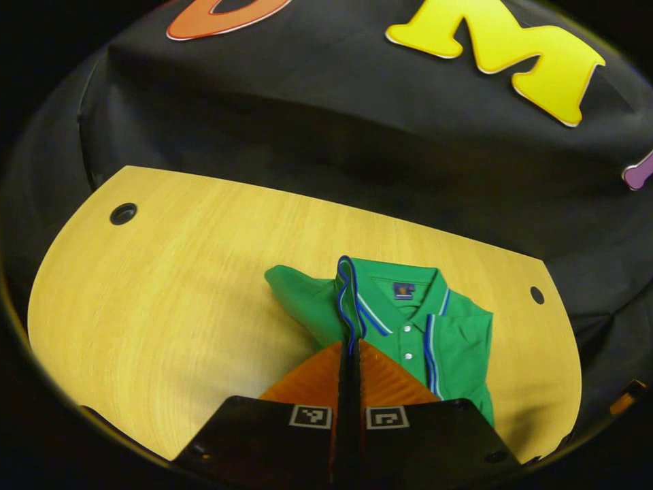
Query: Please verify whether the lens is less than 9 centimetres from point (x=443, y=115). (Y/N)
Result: N.
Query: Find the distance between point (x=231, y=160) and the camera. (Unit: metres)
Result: 0.270 metres.
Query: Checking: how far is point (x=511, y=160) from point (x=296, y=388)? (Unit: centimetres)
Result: 40.6 centimetres.
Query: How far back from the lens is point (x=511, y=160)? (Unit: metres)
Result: 0.224 metres.
